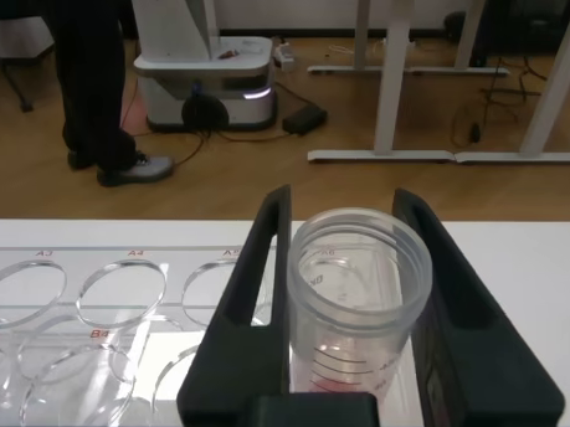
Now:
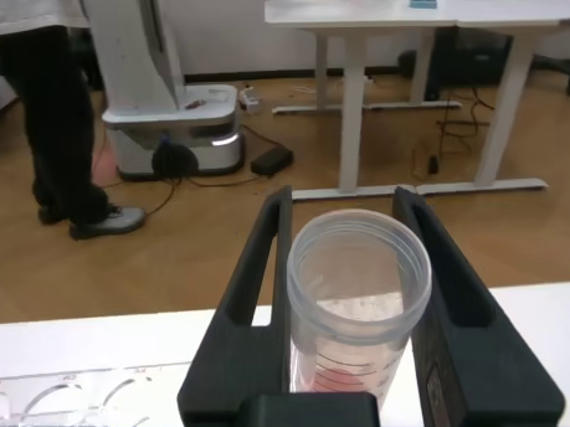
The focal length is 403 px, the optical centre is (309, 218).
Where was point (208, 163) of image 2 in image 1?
[238, 117]
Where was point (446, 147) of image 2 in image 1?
[490, 115]
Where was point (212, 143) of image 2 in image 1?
[244, 96]
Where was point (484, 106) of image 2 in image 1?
[535, 75]
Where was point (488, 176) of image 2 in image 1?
[535, 148]
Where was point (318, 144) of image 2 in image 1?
[354, 105]
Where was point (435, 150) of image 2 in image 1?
[478, 118]
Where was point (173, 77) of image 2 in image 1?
[208, 29]
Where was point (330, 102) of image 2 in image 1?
[369, 63]
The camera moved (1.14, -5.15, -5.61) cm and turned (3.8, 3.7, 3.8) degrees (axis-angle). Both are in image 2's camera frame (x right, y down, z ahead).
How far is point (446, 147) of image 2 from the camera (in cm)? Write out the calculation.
Same point in image 1: (490, 115)
Lens distortion: small
Corrected for the turn = (490, 115) rotated by (-3.8, -3.7, -3.8) degrees = (451, 135)
Parallax in y = 135 - 147 = -12 px
Pixels from centre = 135 - 218 = -83 px
Depth = (focal length · move down - pixels from centre · move ahead) / parallax = (403 · (-5.15) - (-83) · (-5.61)) / (-12) = (-2075.45 - 465.63) / (-12) = -2541.08 / (-12) = 211.8 cm
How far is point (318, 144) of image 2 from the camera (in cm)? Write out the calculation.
Same point in image 1: (354, 105)
Lens distortion: small
Corrected for the turn = (354, 105) rotated by (-3.8, -3.7, -3.8) degrees = (321, 132)
Parallax in y = 132 - 144 = -12 px
Pixels from centre = 132 - 218 = -86 px
Depth = (focal length · move down - pixels from centre · move ahead) / parallax = (403 · (-5.15) - (-86) · (-5.61)) / (-12) = (-2075.45 - 482.46) / (-12) = -2557.91 / (-12) = 213.2 cm
